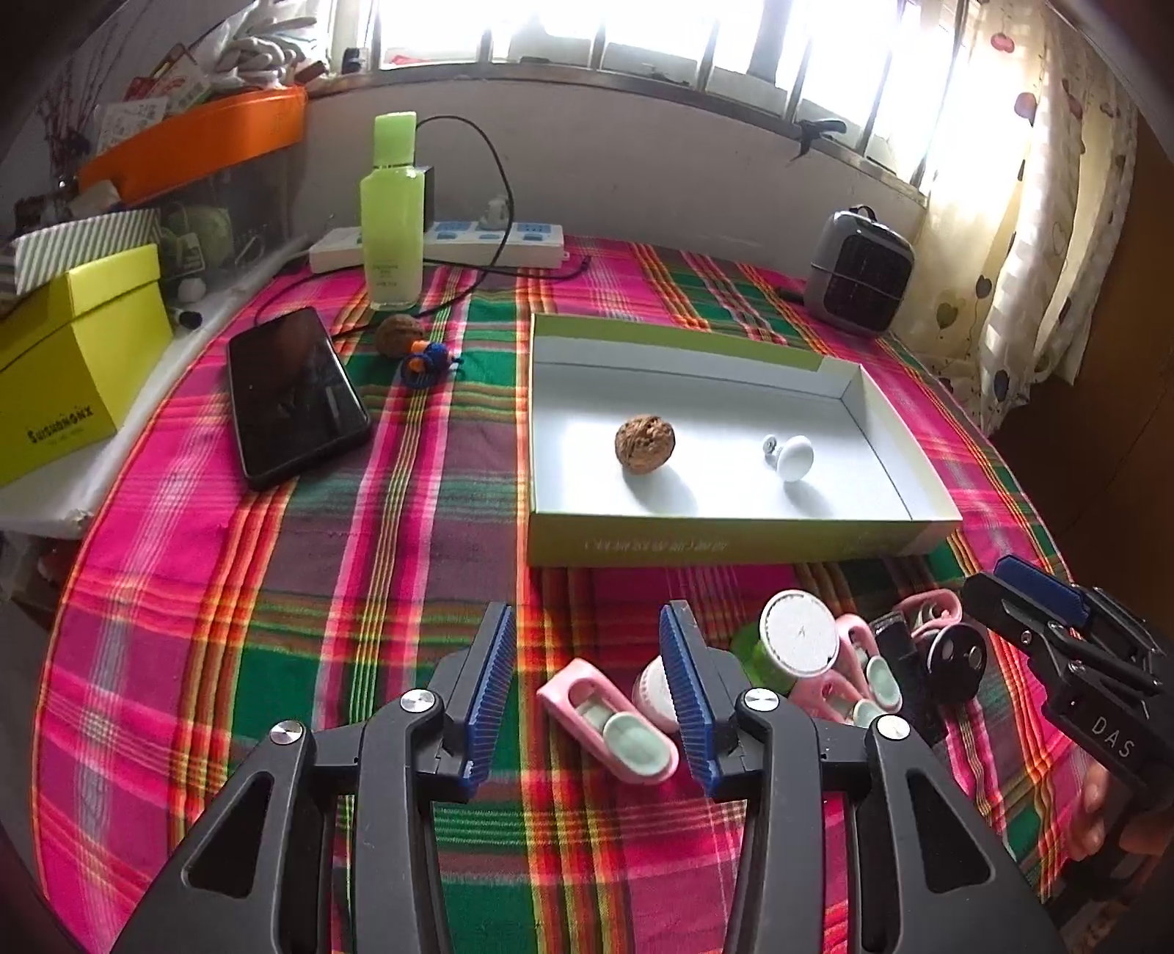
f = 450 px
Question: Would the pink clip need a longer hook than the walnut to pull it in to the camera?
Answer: no

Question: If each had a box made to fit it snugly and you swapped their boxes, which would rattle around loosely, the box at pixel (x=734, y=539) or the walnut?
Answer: the walnut

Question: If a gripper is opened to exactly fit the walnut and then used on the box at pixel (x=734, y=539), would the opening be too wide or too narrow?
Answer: too narrow

